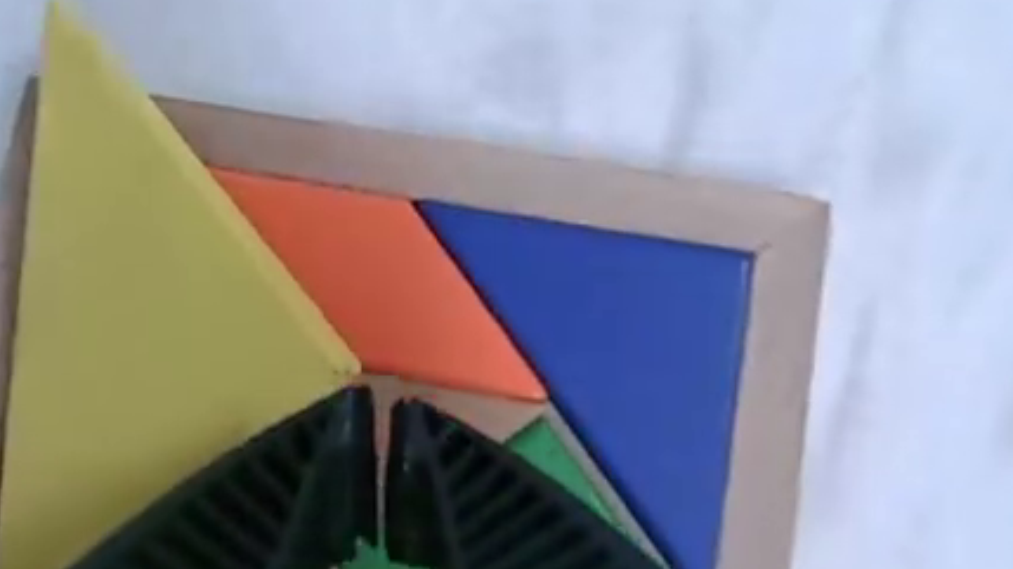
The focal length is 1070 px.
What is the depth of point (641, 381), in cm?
15.4
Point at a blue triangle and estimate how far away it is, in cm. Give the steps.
Position in the image: (610, 334)
Endpoints: (558, 405), (751, 269)
Apparent size = √((751 − 558)² + (405 − 269)²) = 236 px
Actual size ≈ 3.4 cm
Distance from the camera = focal length × actual size / apparent size = 1070 × 3.4 / 236 = 15.4 cm
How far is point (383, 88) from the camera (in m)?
0.169
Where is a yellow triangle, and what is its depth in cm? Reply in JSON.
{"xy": [128, 334], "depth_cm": 15.5}
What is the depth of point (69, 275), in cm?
15.8
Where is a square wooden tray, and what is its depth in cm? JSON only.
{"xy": [780, 430], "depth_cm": 15.2}
